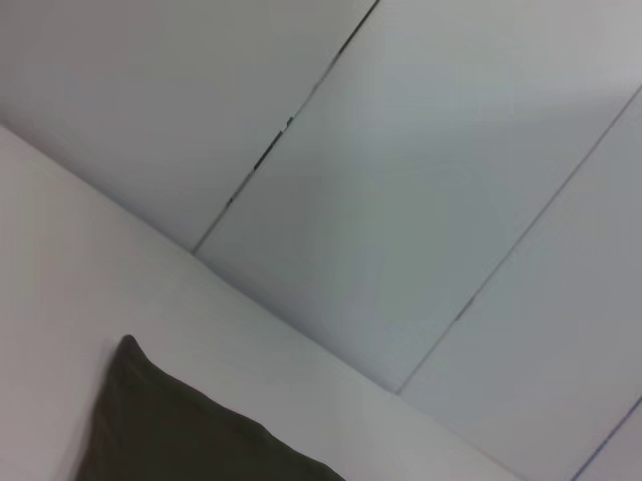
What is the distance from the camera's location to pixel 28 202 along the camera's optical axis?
61.6 centimetres

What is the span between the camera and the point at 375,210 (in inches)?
35.37

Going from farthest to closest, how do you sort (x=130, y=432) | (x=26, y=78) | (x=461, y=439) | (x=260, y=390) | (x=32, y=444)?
(x=461, y=439), (x=26, y=78), (x=260, y=390), (x=130, y=432), (x=32, y=444)

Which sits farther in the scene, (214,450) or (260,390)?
(260,390)

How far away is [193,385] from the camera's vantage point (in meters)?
0.50

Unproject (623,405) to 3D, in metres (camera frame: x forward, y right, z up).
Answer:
(1.019, 0.510, -0.266)

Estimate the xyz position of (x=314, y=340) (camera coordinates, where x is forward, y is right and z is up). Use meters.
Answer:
(0.925, 0.000, -0.145)

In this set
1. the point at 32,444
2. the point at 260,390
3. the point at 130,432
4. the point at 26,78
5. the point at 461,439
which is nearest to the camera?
the point at 32,444

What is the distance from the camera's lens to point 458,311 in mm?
946

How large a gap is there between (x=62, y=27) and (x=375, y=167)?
453 mm

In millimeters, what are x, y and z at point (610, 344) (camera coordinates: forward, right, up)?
(987, 473, -160)

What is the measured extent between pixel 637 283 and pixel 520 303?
0.19m

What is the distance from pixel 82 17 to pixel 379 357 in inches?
24.89

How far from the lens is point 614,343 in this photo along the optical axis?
0.99 metres

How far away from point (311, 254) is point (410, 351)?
22.2 centimetres

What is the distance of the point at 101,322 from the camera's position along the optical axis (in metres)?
0.49

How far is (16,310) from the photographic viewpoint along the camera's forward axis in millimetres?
420

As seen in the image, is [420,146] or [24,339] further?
[420,146]

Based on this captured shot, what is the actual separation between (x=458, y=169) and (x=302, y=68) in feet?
0.89

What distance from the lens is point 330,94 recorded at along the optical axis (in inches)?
33.71

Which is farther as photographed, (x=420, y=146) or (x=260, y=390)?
(x=420, y=146)

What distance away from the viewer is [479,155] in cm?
90.0

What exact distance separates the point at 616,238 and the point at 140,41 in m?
0.75
